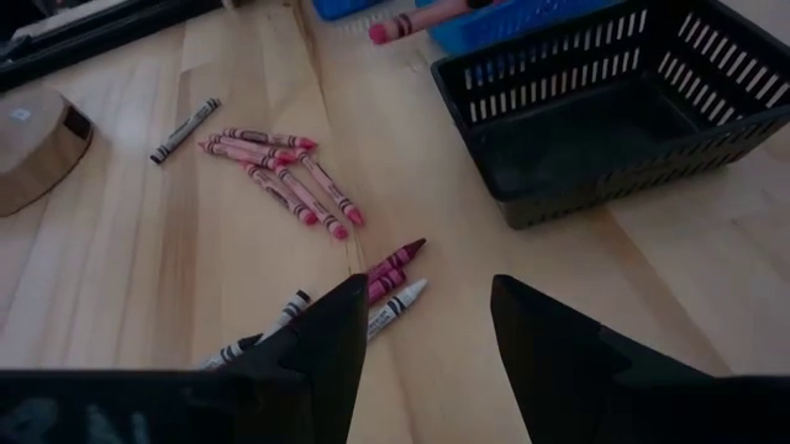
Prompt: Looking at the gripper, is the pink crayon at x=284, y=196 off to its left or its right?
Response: left

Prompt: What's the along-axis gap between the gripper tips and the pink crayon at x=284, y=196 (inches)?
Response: approximately 6.5 inches

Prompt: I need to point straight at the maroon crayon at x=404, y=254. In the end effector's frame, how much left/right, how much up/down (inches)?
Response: left 0.3 inches and down 1.5 inches

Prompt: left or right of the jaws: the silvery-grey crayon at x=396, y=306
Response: left

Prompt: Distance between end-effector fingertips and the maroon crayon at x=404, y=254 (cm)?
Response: approximately 11.7 centimetres

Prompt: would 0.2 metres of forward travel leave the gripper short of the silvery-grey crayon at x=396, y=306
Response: no

